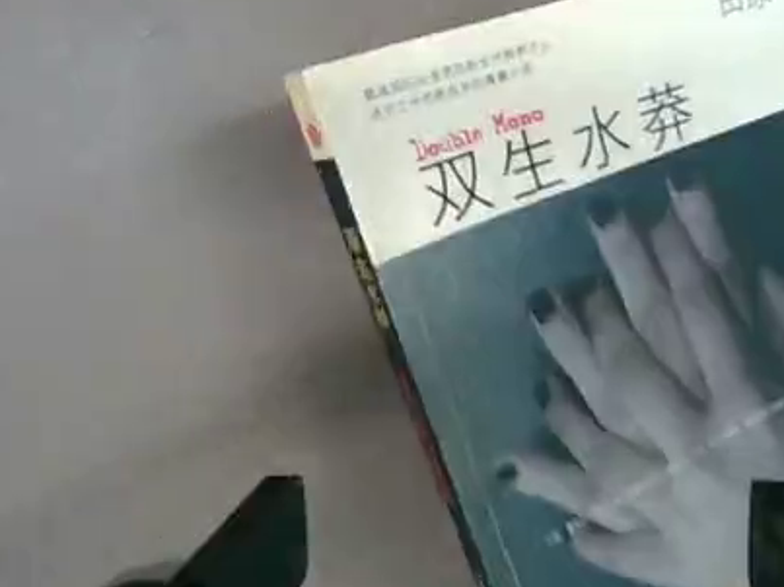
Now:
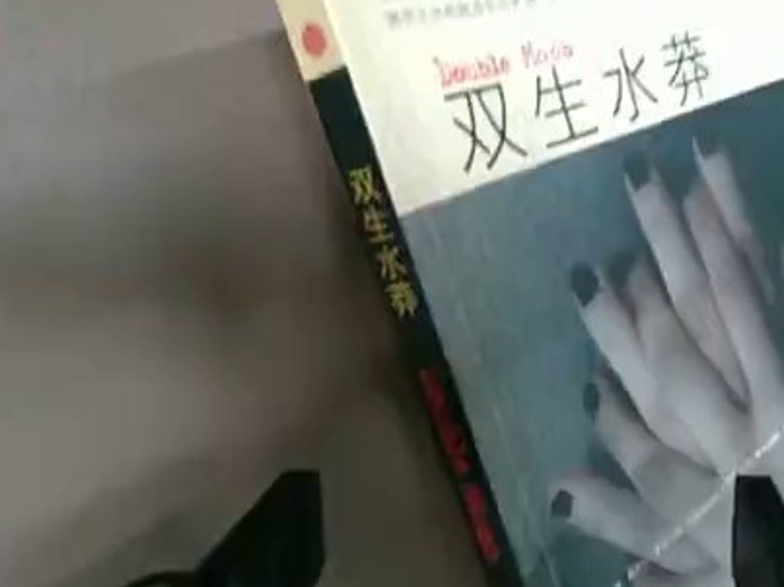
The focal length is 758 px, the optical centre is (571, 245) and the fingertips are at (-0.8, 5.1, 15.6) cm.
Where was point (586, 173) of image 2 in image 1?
[550, 216]
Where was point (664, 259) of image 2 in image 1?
[624, 282]
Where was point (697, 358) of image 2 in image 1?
[652, 363]
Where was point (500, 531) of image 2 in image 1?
[452, 489]
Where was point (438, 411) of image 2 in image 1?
[410, 404]
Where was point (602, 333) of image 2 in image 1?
[556, 343]
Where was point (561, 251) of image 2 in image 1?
[522, 281]
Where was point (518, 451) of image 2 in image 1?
[470, 435]
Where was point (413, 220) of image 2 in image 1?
[387, 266]
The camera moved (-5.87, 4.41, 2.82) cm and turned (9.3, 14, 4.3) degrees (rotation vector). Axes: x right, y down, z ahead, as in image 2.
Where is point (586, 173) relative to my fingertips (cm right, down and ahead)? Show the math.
In image 1: (550, 216)
Lens distortion: small
With the camera's turn undone = (550, 216) rotated by (-9.3, -14, -4.3) degrees = (361, 350)
Shift in x = 361 - 586 = -225 px
Pixels from centre = 361 - 571 = -210 px
Depth = (focal length × move right - pixels from centre × move ahead) / shift = (758 × (-5.87) - (-210) × 2.82) / (-225) = (-4449.46 - (-592.2)) / (-225) = -3857.26 / (-225) = 17.1 cm
Right of the camera = (x - centre x) × depth / focal length = (586 - 571) × 17.1 / 758 = 0.3 cm
Down from the camera = (y - centre y) × depth / focal length = (173 - 245) × 17.1 / 758 = -1.6 cm
Offset = (right, down, depth) - fingertips = (0.3, -1.6, 17.1) - (-0.8, 5.1, 15.6) = (1.1, -6.7, 1.5) cm
Is that point where the fingertips would close? no
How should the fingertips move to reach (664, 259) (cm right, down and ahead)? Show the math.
In image 1: (624, 282)
Lens distortion: small
With the camera's turn undone = (624, 282) rotated by (-9.3, -14, -4.3) degrees = (444, 412)
Shift in x = 444 - 664 = -220 px
Pixels from centre = 444 - 571 = -127 px
Depth = (focal length × move right - pixels from centre × move ahead) / shift = (758 × (-5.87) - (-127) × 2.82) / (-220) = (-4449.46 - (-358.14)) / (-220) = -4091.32 / (-220) = 18.6 cm
Right of the camera = (x - centre x) × depth / focal length = (664 - 571) × 18.6 / 758 = 2.3 cm
Down from the camera = (y - centre y) × depth / focal length = (259 - 245) × 18.6 / 758 = 0.3 cm
Offset = (right, down, depth) - fingertips = (2.3, 0.3, 18.6) - (-0.8, 5.1, 15.6) = (3.1, -4.8, 3.0) cm
Is that point where the fingertips would close? no
